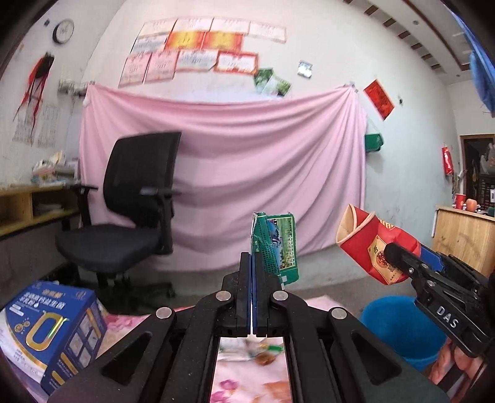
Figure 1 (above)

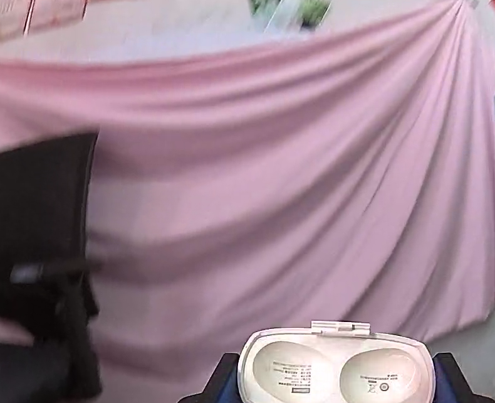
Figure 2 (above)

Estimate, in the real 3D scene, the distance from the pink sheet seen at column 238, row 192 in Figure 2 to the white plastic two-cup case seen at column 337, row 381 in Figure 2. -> I'd say 90.5 cm.
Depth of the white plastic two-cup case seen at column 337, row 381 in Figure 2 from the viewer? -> It's 9.5 cm away.
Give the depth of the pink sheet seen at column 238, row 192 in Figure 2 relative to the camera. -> 99.6 cm.
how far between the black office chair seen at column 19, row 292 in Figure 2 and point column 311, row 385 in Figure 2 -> ~92.7 cm
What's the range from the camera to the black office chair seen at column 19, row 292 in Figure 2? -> Depth: 80.1 cm.
